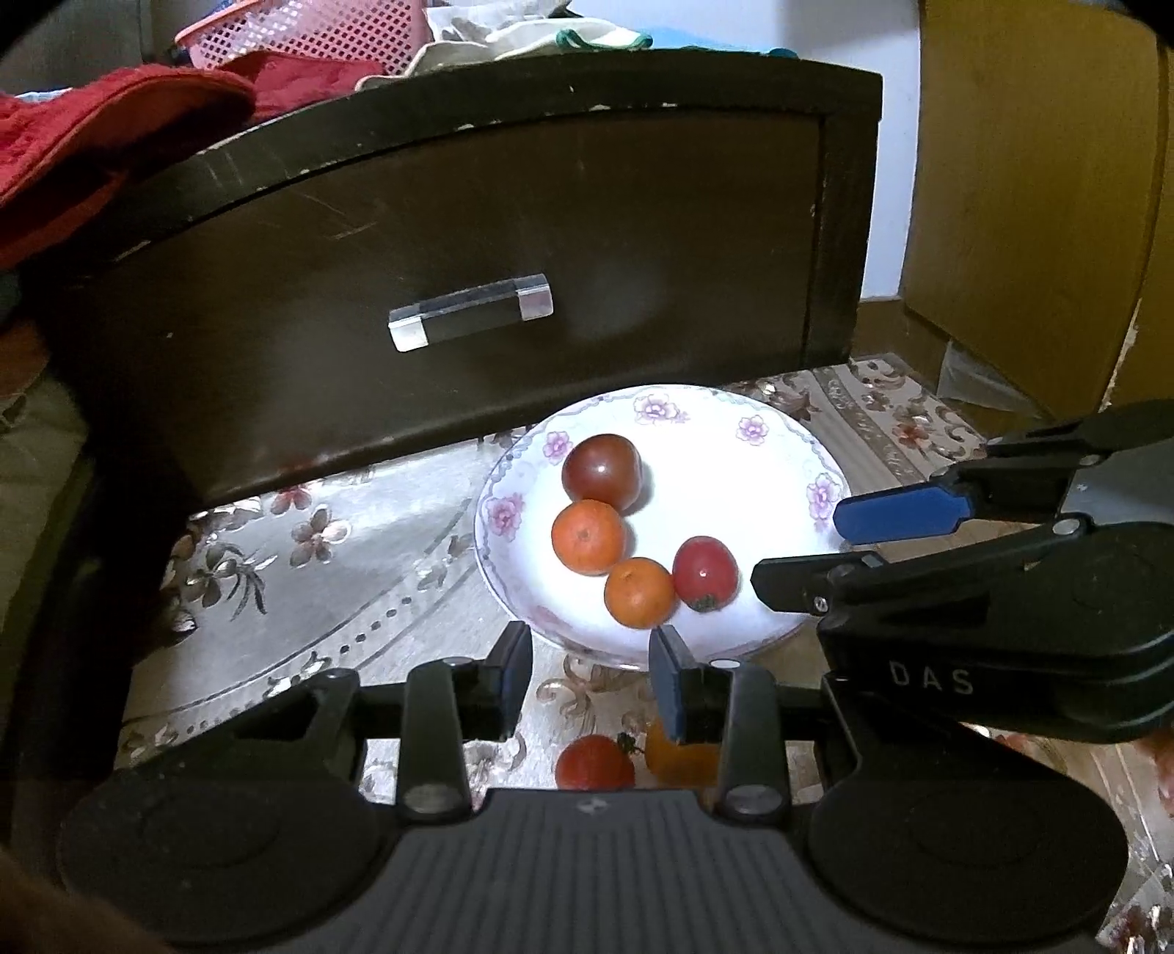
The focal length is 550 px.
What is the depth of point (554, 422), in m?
0.31
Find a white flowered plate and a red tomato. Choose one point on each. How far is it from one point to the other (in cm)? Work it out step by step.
White flowered plate: at (731, 472), depth: about 29.4 cm
Red tomato: at (703, 564), depth: about 22.8 cm
Difference in the image plane: about 5.3 cm
Depth difference = 29.4 - 22.8 = 6.6 cm
Distance = sqrt(difference in the image plane^2 + depth difference^2) = sqrt(5.3^2 + 6.6^2) = 8.5 cm
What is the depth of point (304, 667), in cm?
24.0
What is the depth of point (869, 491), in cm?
28.4
